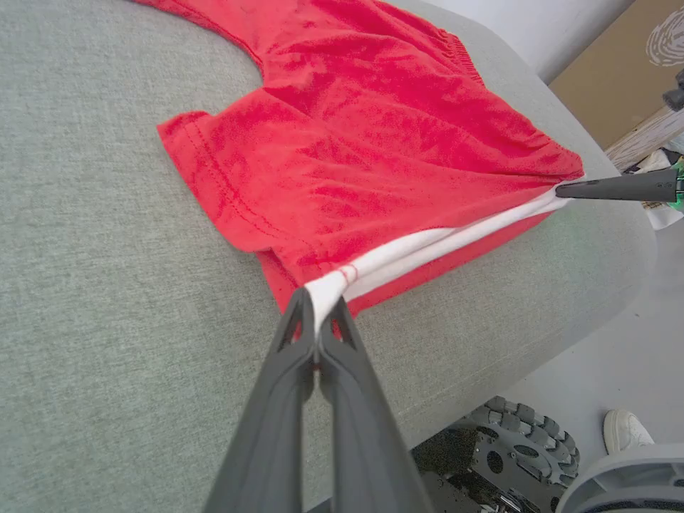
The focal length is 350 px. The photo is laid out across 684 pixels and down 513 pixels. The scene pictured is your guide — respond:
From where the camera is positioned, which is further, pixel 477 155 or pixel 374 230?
pixel 477 155

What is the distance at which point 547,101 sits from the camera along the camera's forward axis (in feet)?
1.640

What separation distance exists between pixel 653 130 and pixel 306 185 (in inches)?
46.14

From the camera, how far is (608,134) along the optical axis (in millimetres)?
906

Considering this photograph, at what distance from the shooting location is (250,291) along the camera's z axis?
0.167 metres

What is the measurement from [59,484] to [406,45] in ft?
1.073

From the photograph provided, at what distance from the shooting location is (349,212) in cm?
19.1

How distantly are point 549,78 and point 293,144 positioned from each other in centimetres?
115.9

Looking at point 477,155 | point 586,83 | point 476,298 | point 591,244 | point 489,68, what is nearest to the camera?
point 476,298

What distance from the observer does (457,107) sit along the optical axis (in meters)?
0.280

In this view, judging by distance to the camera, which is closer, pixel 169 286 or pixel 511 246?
pixel 169 286

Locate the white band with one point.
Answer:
(444, 239)

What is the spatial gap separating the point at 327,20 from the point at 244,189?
0.187m

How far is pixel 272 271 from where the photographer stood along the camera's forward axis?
16.6cm

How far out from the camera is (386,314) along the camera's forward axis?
200 mm

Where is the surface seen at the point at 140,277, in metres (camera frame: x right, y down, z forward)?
(-0.087, 0.009, 0.147)

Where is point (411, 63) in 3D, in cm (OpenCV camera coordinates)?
(5.3, -14.9, 26.8)

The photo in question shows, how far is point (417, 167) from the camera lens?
9.59 inches
